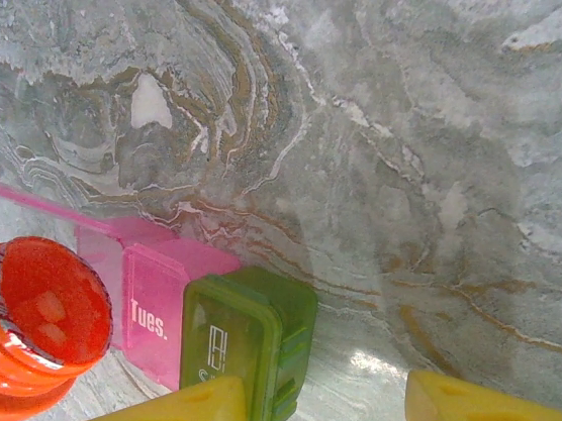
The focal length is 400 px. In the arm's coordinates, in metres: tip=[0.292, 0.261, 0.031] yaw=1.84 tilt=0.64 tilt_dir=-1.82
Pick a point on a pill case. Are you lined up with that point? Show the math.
Pill case: pixel (214, 327)
Going straight down, the gripper lands at: (356, 367)
Offset right in the picture ≈ -0.025 m
Offset up in the picture ≈ 0.015 m
Picture right, in the arm's axes = (cos(yaw), sin(yaw)) = (cos(1.84), sin(1.84)) = (-0.266, 0.964)
Picture up, in the arm's axes = (-sin(yaw), cos(yaw)) = (-0.964, -0.266)
Move = offset right · picture right + offset up · picture up = -0.025 · (-0.266, 0.964) + 0.015 · (-0.964, -0.266) = (-0.008, -0.028) m
New position = tip + move = (0.292, 0.261) + (-0.008, -0.028) = (0.284, 0.233) m
Distance to move = √((-0.008)² + (-0.028)²) = 0.029 m
Lined up (within 0.02 m)? 0.029 ≥ 0.02, so no
